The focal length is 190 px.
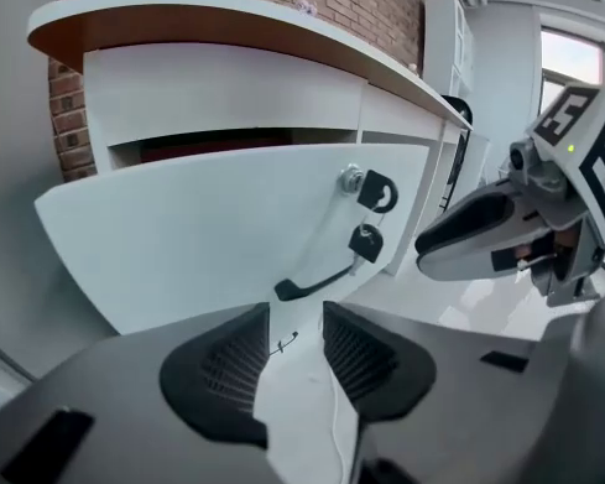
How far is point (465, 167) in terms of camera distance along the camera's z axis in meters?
1.03

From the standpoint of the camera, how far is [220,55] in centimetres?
10.0

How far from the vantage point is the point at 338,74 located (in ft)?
0.57

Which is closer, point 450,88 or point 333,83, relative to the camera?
point 333,83

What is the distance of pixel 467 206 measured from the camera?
14.6cm

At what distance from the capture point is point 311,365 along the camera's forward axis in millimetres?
544

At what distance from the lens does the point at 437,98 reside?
23.9 centimetres

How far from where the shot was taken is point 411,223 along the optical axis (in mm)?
707

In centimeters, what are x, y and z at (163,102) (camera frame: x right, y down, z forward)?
(-11.0, -10.6, 10.0)

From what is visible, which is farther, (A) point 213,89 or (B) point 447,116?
(B) point 447,116

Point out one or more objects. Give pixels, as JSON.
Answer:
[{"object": "black handle", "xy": [317, 285]}, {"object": "lock", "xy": [350, 181]}]

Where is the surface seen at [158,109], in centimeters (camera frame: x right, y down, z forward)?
(-11.4, -10.0, 10.1)

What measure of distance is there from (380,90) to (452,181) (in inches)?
50.99

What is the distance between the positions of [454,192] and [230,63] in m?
1.64

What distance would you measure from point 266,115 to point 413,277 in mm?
961

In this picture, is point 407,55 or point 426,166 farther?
point 407,55

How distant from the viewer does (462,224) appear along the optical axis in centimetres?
14.9
